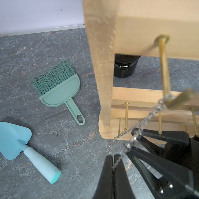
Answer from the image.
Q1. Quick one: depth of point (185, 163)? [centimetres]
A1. The depth is 12.6 cm.

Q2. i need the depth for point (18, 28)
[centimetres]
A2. That's 44.6 cm.

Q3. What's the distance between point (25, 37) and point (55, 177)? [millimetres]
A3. Around 436 mm.

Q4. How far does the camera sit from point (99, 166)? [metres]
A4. Roughly 0.271 m from the viewpoint.

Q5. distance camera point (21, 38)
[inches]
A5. Roughly 16.8 in.

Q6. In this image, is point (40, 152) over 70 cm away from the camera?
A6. no

